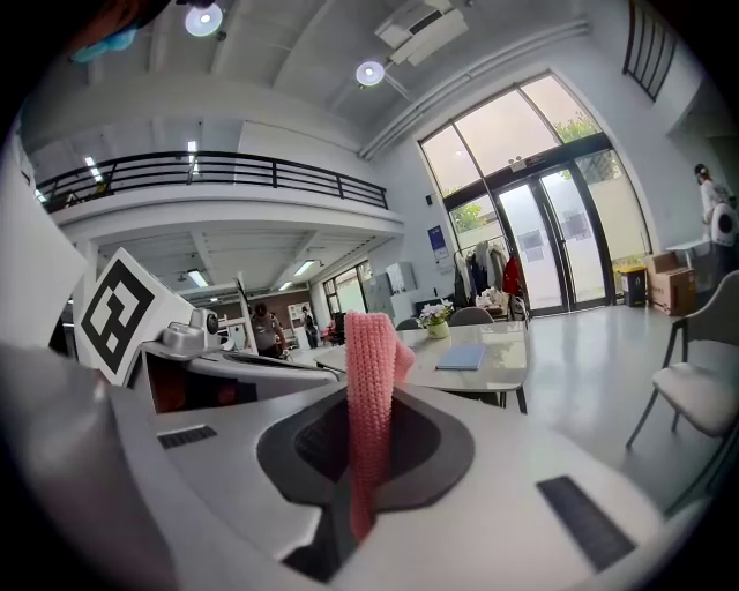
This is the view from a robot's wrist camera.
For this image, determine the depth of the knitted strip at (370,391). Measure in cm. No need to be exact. The depth is 7 cm.
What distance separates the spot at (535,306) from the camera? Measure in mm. Somewhere near 2473 mm.
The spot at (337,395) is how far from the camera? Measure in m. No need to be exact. Roughly 0.08 m.
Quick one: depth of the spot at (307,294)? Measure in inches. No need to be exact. It's about 221 in away.
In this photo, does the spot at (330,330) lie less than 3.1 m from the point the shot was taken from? No
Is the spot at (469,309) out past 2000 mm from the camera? No
